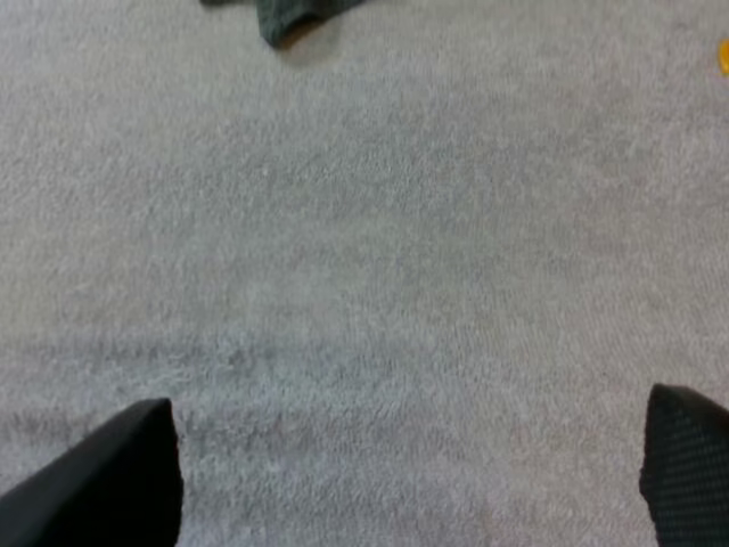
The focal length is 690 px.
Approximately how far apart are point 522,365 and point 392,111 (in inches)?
6.63

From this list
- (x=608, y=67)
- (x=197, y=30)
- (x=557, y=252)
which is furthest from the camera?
(x=197, y=30)

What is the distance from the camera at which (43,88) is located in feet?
1.531

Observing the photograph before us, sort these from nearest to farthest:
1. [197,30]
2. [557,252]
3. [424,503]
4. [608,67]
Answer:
1. [424,503]
2. [557,252]
3. [608,67]
4. [197,30]

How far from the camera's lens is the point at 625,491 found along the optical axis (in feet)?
0.835

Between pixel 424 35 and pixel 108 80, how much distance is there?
0.210 metres

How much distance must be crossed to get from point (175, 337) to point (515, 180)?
0.181 m

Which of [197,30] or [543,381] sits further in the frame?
[197,30]

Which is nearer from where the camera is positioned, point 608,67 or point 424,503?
point 424,503

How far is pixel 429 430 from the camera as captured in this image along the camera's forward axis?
0.920 feet

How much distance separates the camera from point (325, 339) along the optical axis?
0.314m

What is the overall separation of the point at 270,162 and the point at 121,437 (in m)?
0.306

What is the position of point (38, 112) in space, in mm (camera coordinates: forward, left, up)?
(452, 216, 111)

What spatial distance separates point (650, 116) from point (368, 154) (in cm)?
14.4

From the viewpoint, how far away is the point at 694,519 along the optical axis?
0.093 meters

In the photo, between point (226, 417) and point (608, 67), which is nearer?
point (226, 417)

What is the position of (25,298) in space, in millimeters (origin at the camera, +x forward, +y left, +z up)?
(360, 179, -7)

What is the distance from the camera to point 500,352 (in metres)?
0.293

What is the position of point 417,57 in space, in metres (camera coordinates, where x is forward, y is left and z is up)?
(0.404, -0.026, 0.131)

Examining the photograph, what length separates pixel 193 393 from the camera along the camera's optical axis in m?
0.310

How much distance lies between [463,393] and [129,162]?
0.808ft

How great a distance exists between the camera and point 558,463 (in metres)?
0.264

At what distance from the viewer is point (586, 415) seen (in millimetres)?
272
